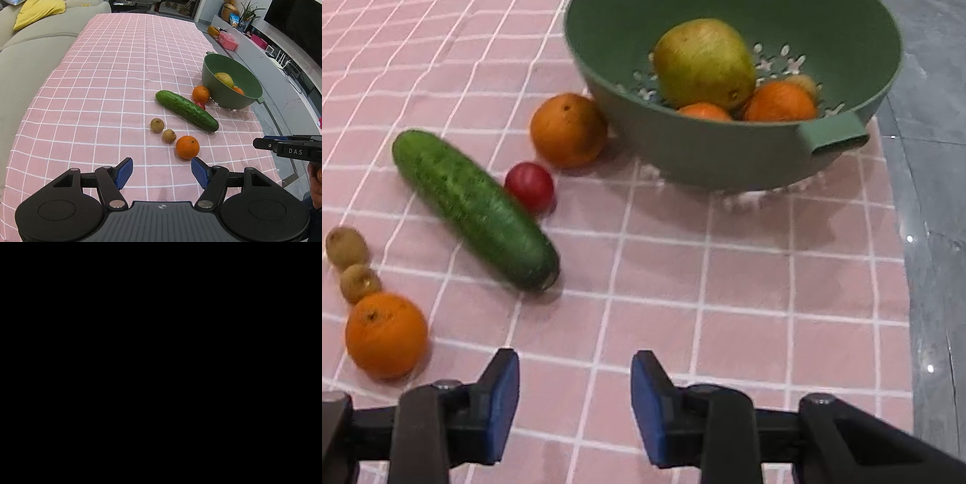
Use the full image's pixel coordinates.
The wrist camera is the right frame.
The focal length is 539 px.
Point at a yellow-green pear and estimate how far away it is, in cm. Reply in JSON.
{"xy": [704, 61], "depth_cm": 29.3}
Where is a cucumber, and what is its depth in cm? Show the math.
Pixel: (475, 209)
Edges: (453, 231), (500, 184)
Span in pixels = sqrt((500 - 453)^2 + (231 - 184)^2) = 66 px
True span ≈ 3.6 cm
Depth = focal length * true span / span in pixels = 539 * 3.6 / 66 = 29.4 cm
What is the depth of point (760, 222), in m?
0.291
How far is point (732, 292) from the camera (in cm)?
26.9
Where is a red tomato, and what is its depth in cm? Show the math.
Pixel: (530, 186)
Edges: (512, 167), (555, 206)
Span in pixels = sqrt((555 - 512)^2 + (206 - 167)^2) = 58 px
True span ≈ 3.4 cm
Depth = focal length * true span / span in pixels = 539 * 3.4 / 58 = 31.6 cm
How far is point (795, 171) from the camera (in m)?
0.259
